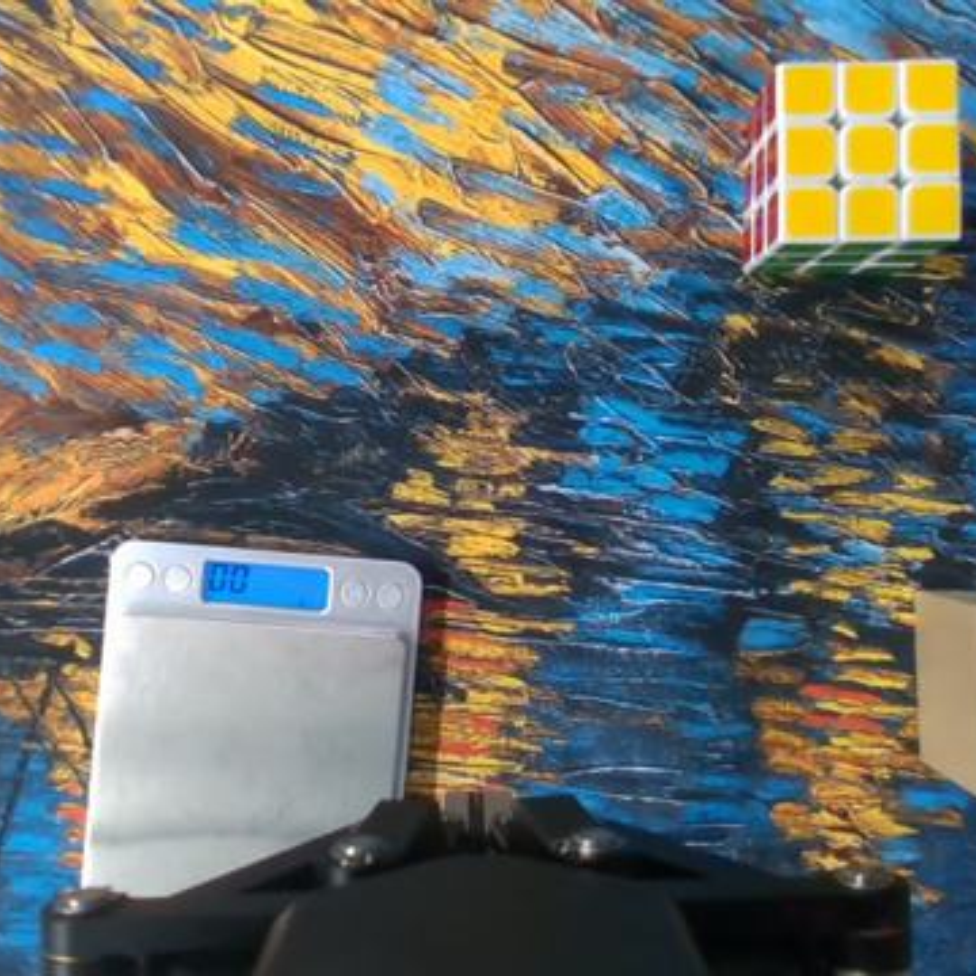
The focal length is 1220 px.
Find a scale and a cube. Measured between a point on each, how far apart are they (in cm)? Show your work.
Scale: pixel (253, 730), depth ≈ 40.8 cm
Cube: pixel (855, 123), depth ≈ 37.1 cm
Offset across the image ≈ 26.9 cm
Depth offset = 40.8 - 37.1 = 3.7 cm
Total distance = sqrt(offset across the image^2 + depth offset^2) = sqrt(26.9^2 + 3.7^2) = 27.2 cm
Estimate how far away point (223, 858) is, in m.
0.41
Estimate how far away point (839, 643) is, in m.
0.42
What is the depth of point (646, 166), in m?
0.43
